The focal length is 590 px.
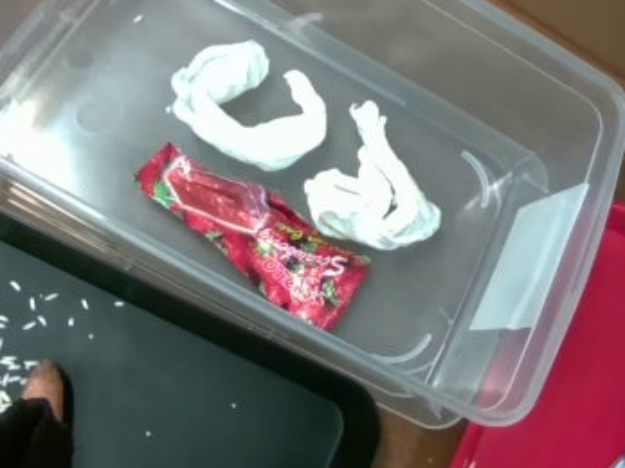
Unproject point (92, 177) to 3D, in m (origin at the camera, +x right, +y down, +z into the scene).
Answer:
(-0.121, -0.032, 0.332)

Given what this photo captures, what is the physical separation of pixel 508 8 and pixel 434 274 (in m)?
0.210

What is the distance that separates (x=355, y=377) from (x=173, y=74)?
0.207 m

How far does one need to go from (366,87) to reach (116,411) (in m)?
0.237

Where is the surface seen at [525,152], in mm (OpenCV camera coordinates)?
(137, -53, 366)

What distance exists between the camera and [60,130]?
335 millimetres

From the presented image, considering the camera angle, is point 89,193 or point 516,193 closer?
point 89,193

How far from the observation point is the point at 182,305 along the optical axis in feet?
1.002

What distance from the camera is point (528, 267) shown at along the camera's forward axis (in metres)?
0.290

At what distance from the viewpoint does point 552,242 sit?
282 millimetres

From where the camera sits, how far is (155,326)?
318 millimetres

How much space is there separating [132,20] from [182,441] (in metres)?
0.247

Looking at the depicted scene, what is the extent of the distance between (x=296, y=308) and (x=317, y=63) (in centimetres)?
15.7

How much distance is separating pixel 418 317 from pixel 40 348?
0.203 m

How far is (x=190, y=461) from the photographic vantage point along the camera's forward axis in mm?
305

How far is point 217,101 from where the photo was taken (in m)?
0.336

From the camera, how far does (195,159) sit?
0.343m

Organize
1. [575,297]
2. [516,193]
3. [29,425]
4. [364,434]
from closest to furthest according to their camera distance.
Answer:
[29,425] → [575,297] → [364,434] → [516,193]

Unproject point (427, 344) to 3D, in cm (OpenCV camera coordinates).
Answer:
(6.7, 6.4, 33.7)

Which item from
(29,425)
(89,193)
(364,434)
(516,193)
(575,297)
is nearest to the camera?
(29,425)

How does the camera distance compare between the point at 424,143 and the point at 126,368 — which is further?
the point at 424,143

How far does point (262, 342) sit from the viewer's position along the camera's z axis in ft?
1.000
